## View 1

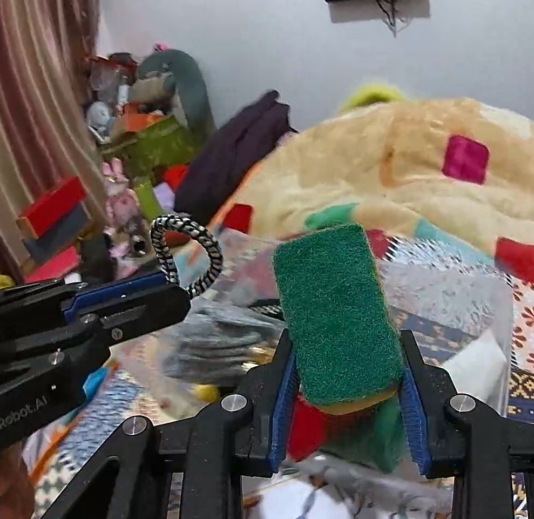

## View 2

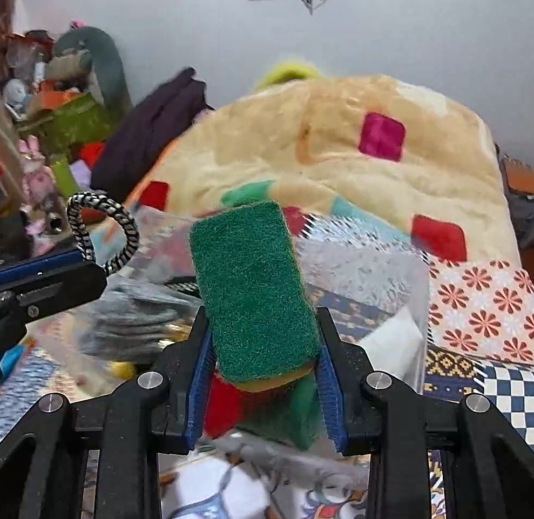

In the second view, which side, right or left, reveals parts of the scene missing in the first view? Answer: right
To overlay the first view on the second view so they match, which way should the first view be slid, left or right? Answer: left
